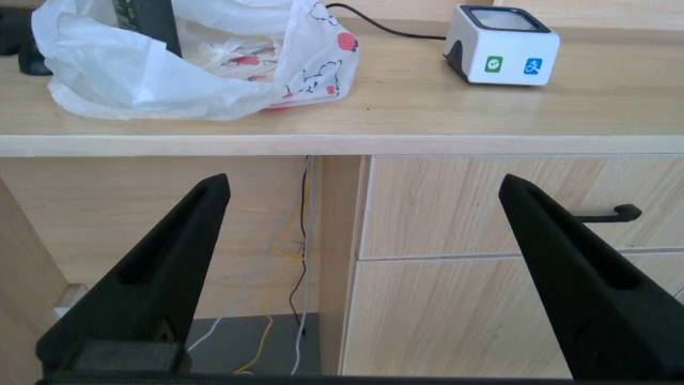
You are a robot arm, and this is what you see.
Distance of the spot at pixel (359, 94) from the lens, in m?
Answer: 0.350
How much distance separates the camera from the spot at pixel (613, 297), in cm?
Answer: 7.8
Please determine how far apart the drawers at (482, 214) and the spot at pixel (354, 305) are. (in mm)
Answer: 190
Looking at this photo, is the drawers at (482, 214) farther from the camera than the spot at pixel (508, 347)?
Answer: nope
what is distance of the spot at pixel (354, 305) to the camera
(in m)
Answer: 0.434
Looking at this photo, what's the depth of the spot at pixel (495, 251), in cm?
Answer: 40.0
